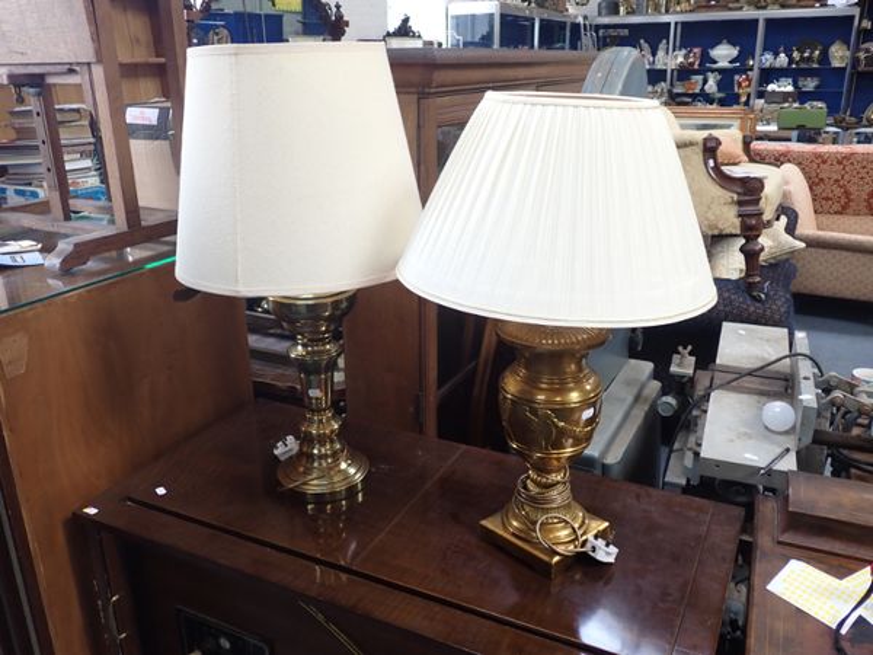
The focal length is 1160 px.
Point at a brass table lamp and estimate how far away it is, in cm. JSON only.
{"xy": [559, 275], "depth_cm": 155.0}
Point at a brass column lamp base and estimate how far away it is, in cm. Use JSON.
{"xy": [547, 441], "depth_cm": 174.0}
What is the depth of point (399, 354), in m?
2.283
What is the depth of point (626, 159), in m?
1.563
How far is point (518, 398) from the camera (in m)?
1.734
